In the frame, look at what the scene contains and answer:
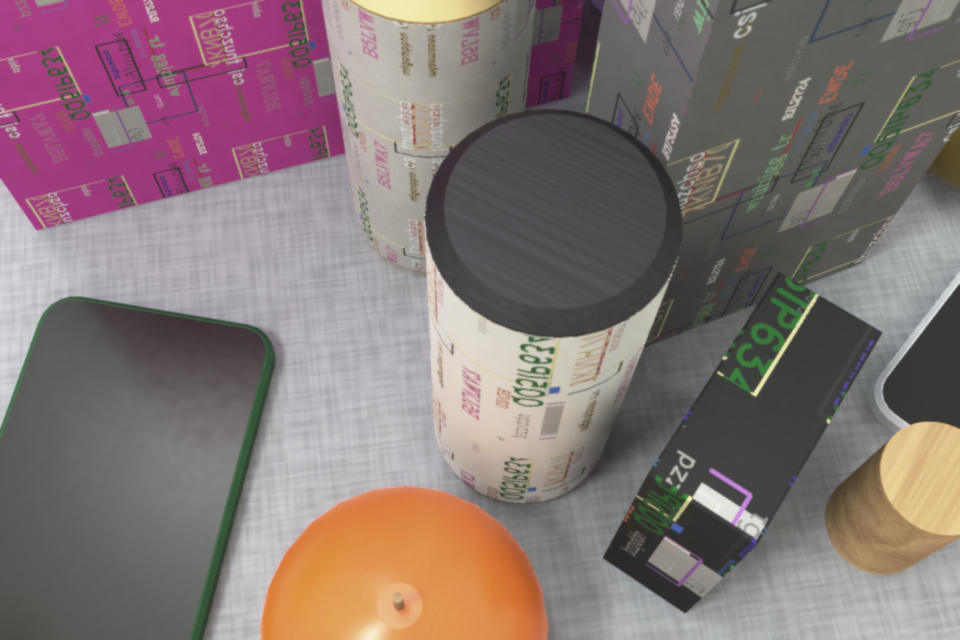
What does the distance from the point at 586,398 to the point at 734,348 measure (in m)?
0.038

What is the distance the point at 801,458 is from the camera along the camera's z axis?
26.1 cm

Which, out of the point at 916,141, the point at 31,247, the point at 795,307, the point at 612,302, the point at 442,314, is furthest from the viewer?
the point at 31,247

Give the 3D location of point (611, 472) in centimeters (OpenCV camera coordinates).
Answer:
(4.0, 4.6, 35.0)

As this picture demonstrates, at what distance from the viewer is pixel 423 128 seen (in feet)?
0.969

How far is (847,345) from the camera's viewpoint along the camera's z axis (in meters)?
0.273

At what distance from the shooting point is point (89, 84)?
0.323 meters

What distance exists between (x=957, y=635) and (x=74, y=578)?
252 mm

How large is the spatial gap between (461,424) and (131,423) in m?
0.110

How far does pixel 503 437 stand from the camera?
0.288 meters

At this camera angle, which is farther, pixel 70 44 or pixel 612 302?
pixel 70 44

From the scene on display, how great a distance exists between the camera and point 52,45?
30.5cm

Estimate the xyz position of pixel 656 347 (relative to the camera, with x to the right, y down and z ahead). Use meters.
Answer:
(0.056, 0.009, 0.367)

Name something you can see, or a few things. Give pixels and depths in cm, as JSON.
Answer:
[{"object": "can", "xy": [541, 294], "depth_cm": 22.6}]

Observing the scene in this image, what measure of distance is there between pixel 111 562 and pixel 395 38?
170 mm

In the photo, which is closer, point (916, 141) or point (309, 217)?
point (916, 141)

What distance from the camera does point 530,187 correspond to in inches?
9.27

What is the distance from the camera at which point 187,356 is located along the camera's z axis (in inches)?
13.93
